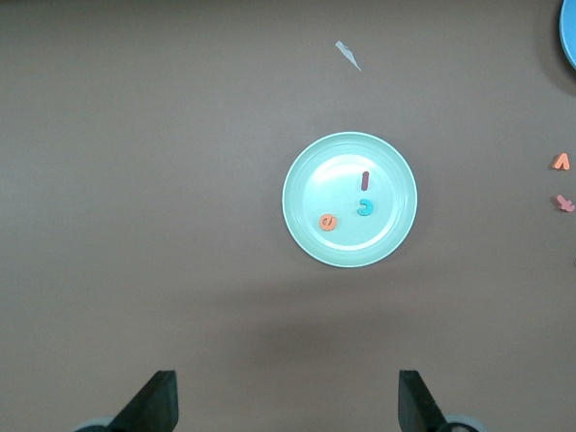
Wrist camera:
Lateral offset, tool tip to the plate @ (349, 193)?
a. right by 2.6 inches b. left by 2.6 inches
=> a
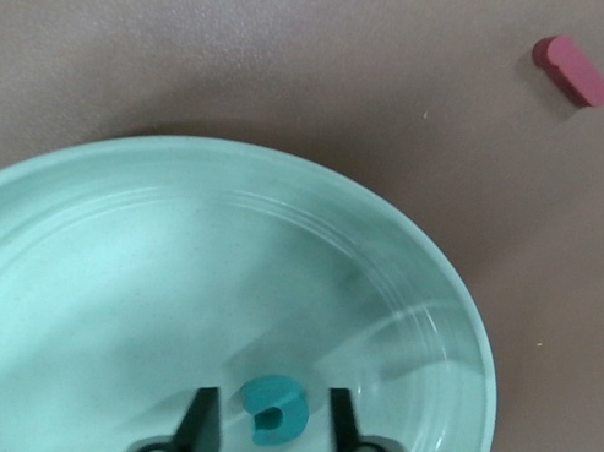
Lateral offset, tool tip to the plate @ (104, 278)?
a. left by 1.9 inches b. right by 1.9 inches
=> a
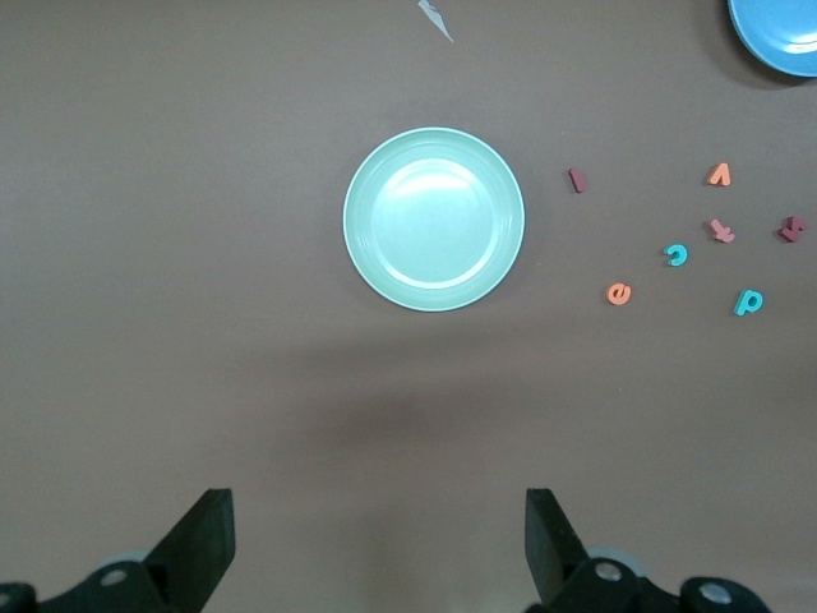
Lateral offset, tool tip to the plate @ (432, 210)?
a. right by 1.2 inches b. left by 1.2 inches
=> a
